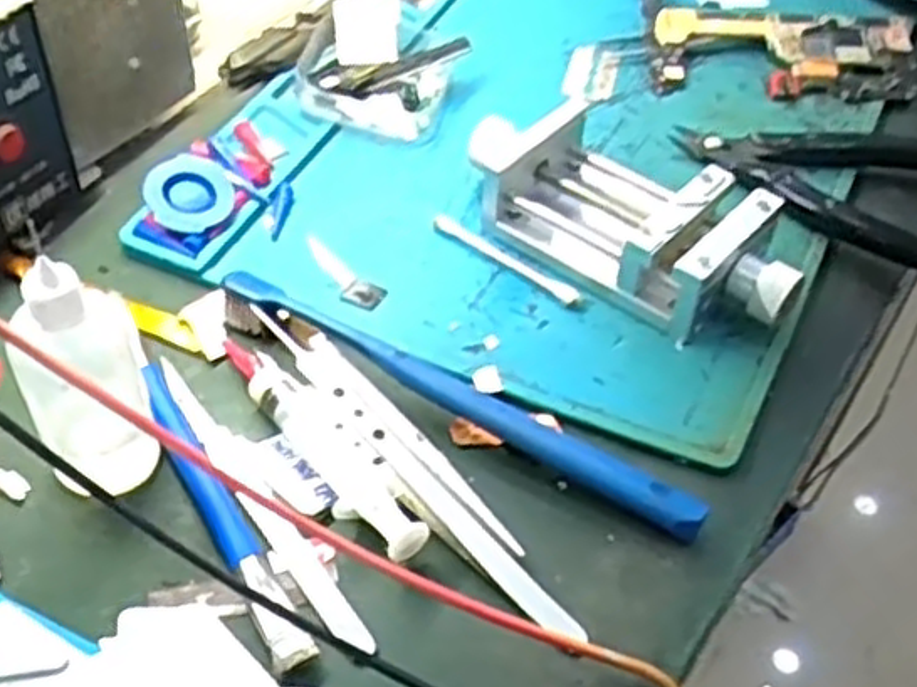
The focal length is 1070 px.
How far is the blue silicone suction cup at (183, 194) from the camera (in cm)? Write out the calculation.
Opposite edges: (141, 192), (236, 192)
Actual size across the view: about 3.7 cm
Size in pixels = 236 - 141 = 95 px
Depth = focal length * actual size / size in pixels = 1070 * 3.7 / 95 = 41.7 cm
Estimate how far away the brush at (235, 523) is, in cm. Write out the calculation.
Opposite edges: (148, 364), (300, 667)
Actual size across the view: about 10.7 cm
Size in pixels = sqrt((300 - 148)^2 + (667 - 364)^2) = 339 px
Depth = focal length * actual size / size in pixels = 1070 * 10.7 / 339 = 33.8 cm
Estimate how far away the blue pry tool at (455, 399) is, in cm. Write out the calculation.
Opposite edges: (223, 283), (700, 524)
Actual size across the view: about 18.2 cm
Size in pixels = sqrt((700 - 223)^2 + (524 - 283)^2) = 534 px
Depth = focal length * actual size / size in pixels = 1070 * 18.2 / 534 = 36.5 cm
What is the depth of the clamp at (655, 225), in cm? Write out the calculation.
Opposite edges: (469, 139), (791, 302)
Actual size across the view: about 13.6 cm
Size in pixels = sqrt((791 - 469)^2 + (302 - 139)^2) = 361 px
Depth = focal length * actual size / size in pixels = 1070 * 13.6 / 361 = 40.3 cm
